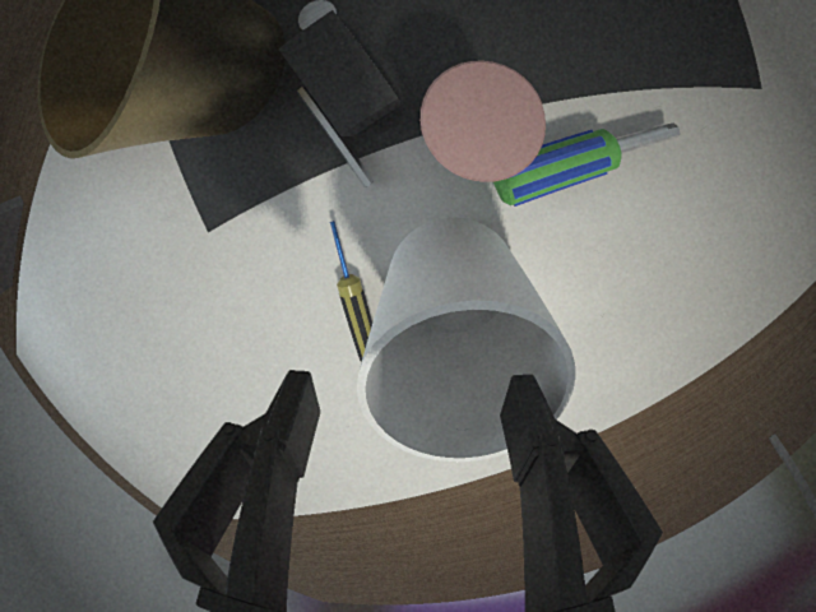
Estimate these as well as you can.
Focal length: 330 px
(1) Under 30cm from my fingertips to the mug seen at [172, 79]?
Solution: Yes.
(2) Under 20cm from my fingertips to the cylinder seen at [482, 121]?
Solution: Yes.
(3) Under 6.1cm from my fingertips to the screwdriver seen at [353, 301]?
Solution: No.
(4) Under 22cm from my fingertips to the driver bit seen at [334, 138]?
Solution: Yes.
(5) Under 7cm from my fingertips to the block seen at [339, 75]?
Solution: No.
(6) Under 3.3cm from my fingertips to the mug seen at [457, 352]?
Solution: No.
